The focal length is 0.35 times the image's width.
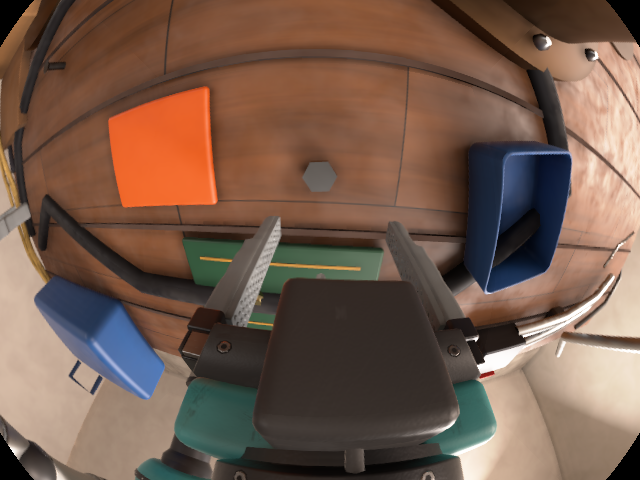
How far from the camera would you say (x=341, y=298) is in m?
0.045

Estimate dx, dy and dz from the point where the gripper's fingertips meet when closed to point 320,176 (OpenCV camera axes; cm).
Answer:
(-1.0, -3.8, -0.7)

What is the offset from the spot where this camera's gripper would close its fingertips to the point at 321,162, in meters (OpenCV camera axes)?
(-0.009, -0.047, -0.012)

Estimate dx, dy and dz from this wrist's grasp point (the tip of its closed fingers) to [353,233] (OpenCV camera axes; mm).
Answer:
(18, 3, 24)

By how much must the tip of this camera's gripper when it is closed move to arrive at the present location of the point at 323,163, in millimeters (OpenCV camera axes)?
(-8, -47, -12)

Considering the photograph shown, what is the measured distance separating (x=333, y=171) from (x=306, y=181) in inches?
0.84

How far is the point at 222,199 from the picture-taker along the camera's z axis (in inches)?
7.29

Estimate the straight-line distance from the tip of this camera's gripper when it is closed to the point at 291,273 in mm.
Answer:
70

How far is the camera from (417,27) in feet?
0.349

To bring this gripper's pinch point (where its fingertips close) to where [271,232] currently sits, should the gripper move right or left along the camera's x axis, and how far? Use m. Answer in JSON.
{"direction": "left", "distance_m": 0.041}

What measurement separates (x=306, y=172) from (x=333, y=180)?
21mm

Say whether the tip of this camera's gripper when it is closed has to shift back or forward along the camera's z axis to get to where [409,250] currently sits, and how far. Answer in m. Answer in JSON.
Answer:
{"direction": "back", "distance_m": 0.043}

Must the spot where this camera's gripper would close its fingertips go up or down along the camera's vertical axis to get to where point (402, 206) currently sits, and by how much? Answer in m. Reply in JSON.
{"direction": "up", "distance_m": 0.020}

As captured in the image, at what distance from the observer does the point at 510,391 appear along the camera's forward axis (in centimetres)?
175.6

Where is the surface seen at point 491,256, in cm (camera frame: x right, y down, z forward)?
(14.0, 1.3, 14.6)

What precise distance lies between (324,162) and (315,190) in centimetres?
2.3

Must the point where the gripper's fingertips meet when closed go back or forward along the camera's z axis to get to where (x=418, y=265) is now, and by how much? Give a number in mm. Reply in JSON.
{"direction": "back", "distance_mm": 57}

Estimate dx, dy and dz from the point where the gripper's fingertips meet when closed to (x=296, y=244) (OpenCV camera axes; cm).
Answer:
(-3.1, 1.3, 3.1)

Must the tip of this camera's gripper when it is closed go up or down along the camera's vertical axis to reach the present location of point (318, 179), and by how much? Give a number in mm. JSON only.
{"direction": "up", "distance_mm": 36}

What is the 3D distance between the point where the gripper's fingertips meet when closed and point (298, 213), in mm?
38
